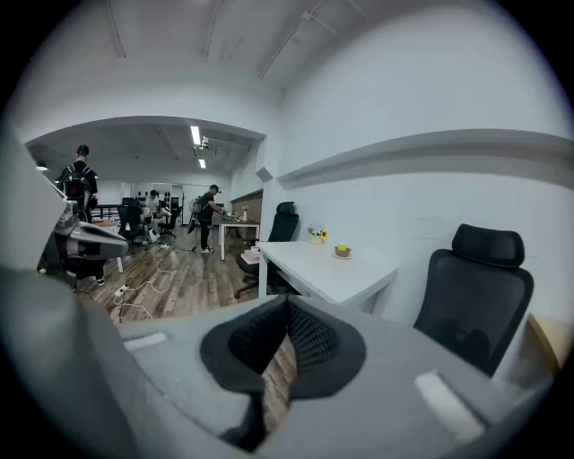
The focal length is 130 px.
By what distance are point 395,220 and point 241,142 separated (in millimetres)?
4213

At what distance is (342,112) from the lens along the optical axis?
833 millimetres

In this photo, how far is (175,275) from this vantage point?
5.314ft

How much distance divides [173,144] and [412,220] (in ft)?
20.856

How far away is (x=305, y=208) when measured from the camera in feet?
4.886

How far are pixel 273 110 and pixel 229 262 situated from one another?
2.782 m

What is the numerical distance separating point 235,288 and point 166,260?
166.7 cm

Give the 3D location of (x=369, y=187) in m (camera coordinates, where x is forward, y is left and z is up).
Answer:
(0.848, -0.571, 0.286)

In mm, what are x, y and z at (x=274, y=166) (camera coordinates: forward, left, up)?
(1802, 194, 876)

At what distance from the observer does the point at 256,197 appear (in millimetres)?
3129

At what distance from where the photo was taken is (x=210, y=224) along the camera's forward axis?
2769 mm

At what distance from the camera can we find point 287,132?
5.172ft

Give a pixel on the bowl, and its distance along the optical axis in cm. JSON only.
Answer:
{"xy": [343, 252], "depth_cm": 80.6}

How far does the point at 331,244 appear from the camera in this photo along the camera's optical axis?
1.153 metres

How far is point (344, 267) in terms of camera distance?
65.8cm

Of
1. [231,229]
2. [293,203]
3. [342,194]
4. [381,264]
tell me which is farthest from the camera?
[231,229]

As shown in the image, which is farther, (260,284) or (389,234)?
(260,284)

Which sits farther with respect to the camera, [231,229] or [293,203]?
[231,229]
